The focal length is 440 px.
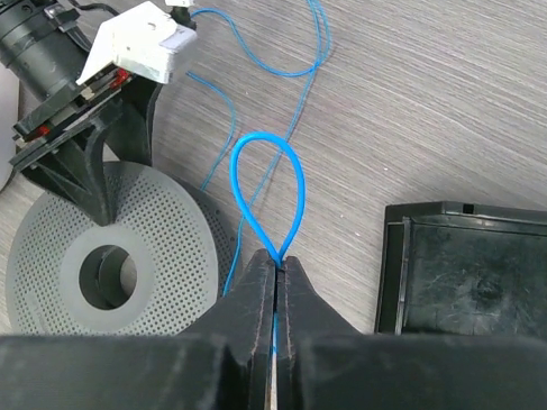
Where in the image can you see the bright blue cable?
[265,182]

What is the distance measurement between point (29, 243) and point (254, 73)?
0.260 metres

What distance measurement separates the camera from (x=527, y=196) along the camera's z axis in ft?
1.200

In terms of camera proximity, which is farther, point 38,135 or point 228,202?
point 228,202

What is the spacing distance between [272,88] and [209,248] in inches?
6.90

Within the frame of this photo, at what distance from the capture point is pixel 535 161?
368mm

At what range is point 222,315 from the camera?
91 millimetres

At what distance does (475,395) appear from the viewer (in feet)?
0.103

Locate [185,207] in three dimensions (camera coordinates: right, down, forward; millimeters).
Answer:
(-71, 2, 362)

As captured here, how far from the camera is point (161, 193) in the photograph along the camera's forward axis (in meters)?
0.369

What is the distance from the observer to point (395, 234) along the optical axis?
348 millimetres

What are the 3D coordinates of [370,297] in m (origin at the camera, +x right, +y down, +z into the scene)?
(0.085, 0.081, 0.383)

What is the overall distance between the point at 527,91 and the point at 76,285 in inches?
16.69

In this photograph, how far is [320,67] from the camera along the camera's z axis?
0.422 metres

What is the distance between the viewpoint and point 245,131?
431mm

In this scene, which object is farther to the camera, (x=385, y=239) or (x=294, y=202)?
(x=294, y=202)

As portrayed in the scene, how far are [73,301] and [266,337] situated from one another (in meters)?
0.344

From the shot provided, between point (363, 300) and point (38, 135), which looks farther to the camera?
point (363, 300)
